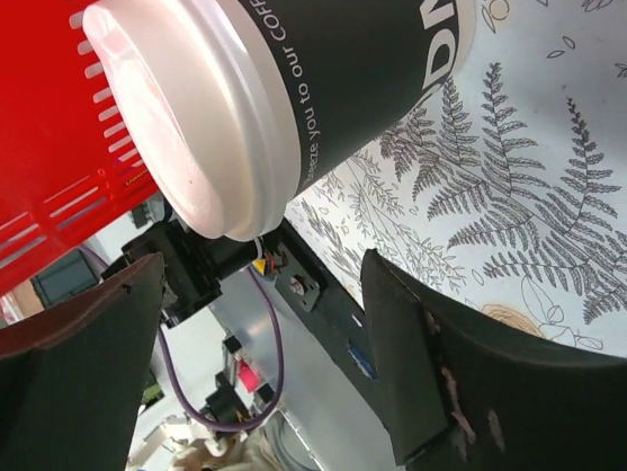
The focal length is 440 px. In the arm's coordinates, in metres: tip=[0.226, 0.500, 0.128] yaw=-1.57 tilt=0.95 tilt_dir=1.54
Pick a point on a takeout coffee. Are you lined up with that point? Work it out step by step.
Takeout coffee: pixel (289, 89)
Going straight down, the gripper lands at: (466, 143)
Offset right in the image ≈ -0.004 m
Offset up in the image ≈ 0.061 m
Image right, in the arm's axes = (cos(yaw), sin(yaw)) = (cos(-1.57), sin(-1.57)) = (0.001, -1.000)
Image up, in the arm's axes = (-sin(yaw), cos(yaw)) = (1.000, 0.001)
Move = offset right × image right + offset up × image up = -0.004 × (0.001, -1.000) + 0.061 × (1.000, 0.001) = (0.061, 0.004) m
Goal = tip + move = (0.226, 0.500) + (0.061, 0.004) = (0.287, 0.504) m
Length of the move = √(0.061² + 0.004²) = 0.061 m
Lined up (within 0.02 m)? 0.061 ≥ 0.02, so no
